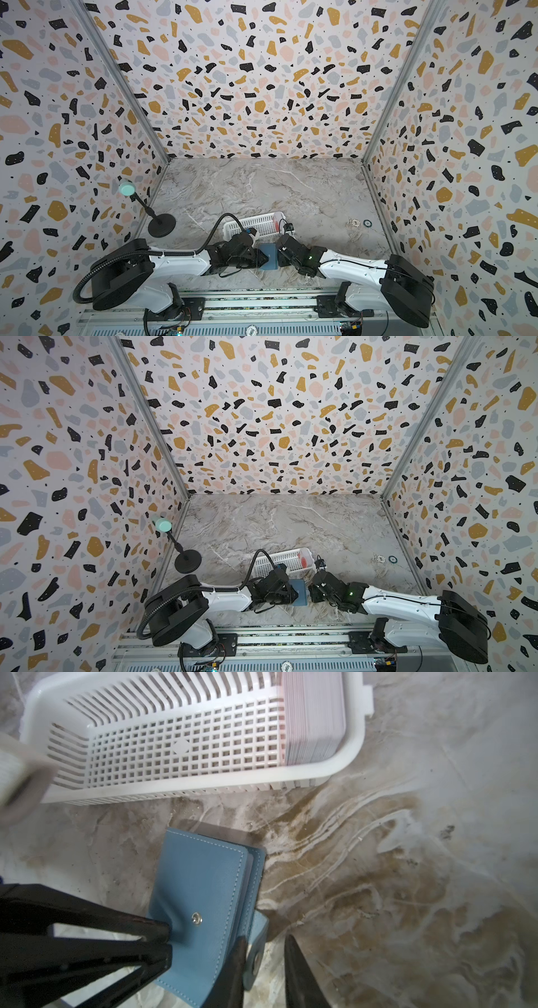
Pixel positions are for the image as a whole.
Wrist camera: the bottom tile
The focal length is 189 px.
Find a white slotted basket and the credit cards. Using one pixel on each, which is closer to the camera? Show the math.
White slotted basket: pixel (186, 785), depth ~ 11.2 cm
Credit cards: pixel (315, 718), depth ~ 8.1 cm
Comparison: 8.1 < 11.2
Closer to the camera: credit cards
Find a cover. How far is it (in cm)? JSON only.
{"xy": [201, 881], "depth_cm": 13.0}
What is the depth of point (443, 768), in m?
0.115
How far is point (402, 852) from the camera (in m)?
0.116
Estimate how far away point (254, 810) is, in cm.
14.4
